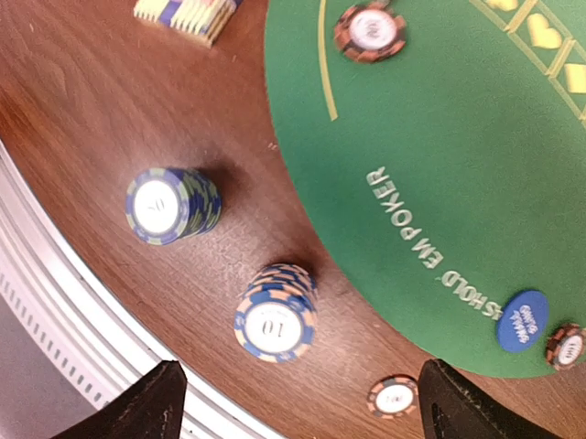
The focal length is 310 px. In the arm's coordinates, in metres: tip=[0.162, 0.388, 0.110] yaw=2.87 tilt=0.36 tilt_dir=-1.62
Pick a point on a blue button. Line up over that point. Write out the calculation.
Blue button: at (522, 325)
Where the gripper would land: (311, 324)
Gap right in the image ≈ 0.152 m
Gap up in the image ≈ -0.032 m
Image right, in the arm's axes = (cos(yaw), sin(yaw)) = (cos(2.87), sin(2.87)) = (-0.963, 0.268)
Image up, in the arm's axes = (-sin(yaw), cos(yaw)) = (-0.268, -0.963)
Move = gap right × image right + gap up × image up = 0.152 × (-0.963, 0.268) + (-0.032) × (-0.268, -0.963) = (-0.138, 0.072) m
Target = tip + move = (0.162, 0.388) + (-0.138, 0.072) = (0.024, 0.460) m
Distance to move = √((-0.138)² + 0.072²) = 0.156 m
Already lined up (within 0.02 m)? 0.156 ≥ 0.02, so no
